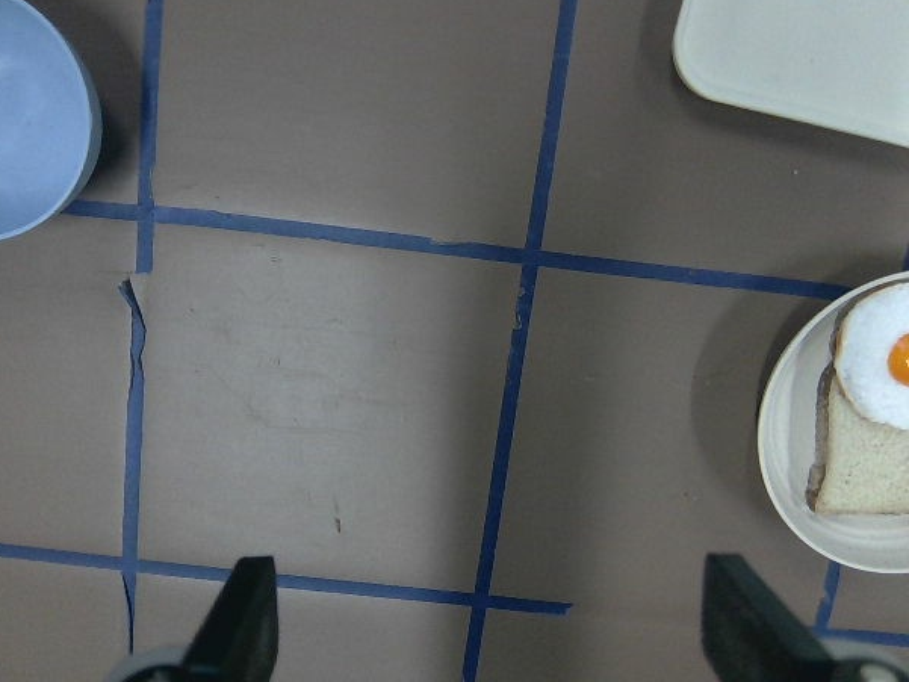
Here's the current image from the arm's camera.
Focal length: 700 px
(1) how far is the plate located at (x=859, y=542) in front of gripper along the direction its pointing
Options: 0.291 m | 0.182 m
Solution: 0.291 m
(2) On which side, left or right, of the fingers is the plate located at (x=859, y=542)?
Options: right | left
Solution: right
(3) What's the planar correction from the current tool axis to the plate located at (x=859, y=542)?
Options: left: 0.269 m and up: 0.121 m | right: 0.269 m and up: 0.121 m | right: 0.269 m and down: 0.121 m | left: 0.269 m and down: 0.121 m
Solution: right: 0.269 m and down: 0.121 m
